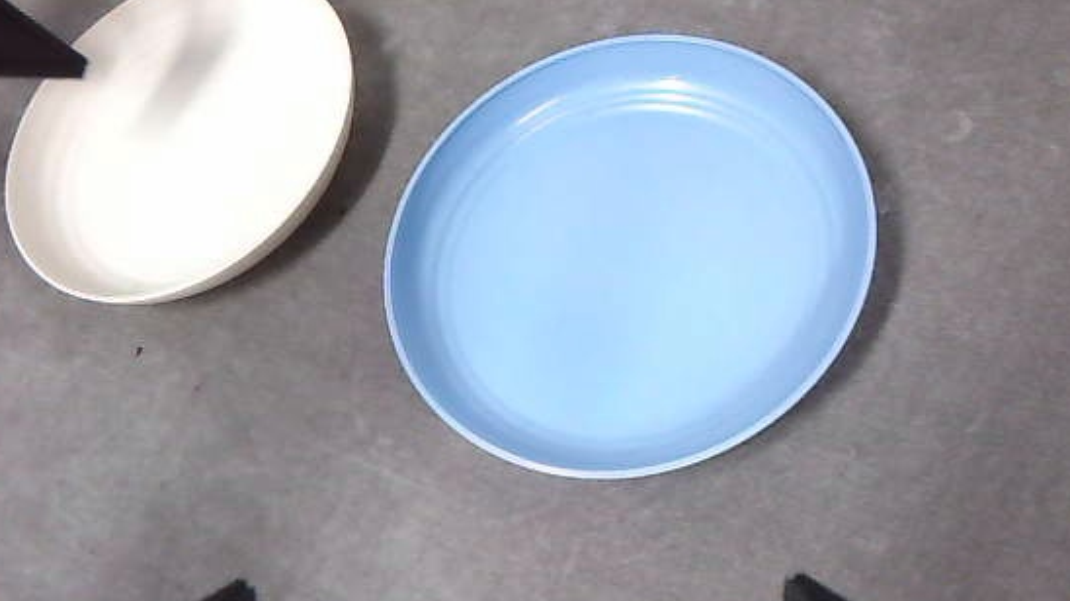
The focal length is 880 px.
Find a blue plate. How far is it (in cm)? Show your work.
Pixel: (631, 246)
Edges: (387, 256), (873, 256)
Size in pixels = 873 − 387 = 486 px
Physical size ≈ 19.8 cm
Depth = focal length × physical size / size in pixels = 880 × 19.8 / 486 = 35.9 cm
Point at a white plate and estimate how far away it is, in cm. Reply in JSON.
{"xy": [163, 168], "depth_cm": 46.7}
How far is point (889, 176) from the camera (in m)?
0.363
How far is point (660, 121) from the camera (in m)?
0.394
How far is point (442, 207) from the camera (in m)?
0.399
